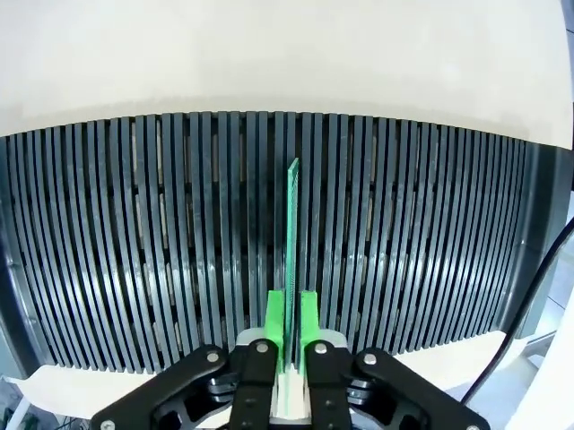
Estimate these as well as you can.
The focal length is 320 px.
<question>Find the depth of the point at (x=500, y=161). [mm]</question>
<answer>205 mm.</answer>
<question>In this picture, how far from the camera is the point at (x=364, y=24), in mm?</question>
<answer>Estimated at 184 mm.</answer>
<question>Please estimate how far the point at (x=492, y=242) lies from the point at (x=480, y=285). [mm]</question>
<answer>The distance is about 39 mm.</answer>
